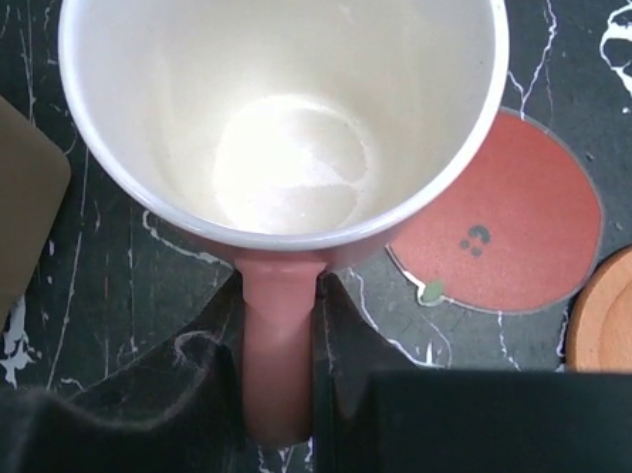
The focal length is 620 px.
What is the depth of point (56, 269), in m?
0.23
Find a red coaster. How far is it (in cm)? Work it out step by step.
Location: (496, 250)
Edge pixels: (456, 301), (574, 159)
Size in pixels = √((574 − 456)² + (301 − 159)²) = 185 px
Real size ≈ 7.4 cm
Distance = focal length × real size ÷ size in pixels = 620 × 7.4 ÷ 185 = 24.8 cm
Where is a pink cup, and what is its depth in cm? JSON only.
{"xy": [286, 40], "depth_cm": 15.4}
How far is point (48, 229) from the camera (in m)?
0.22
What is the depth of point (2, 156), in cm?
17.1
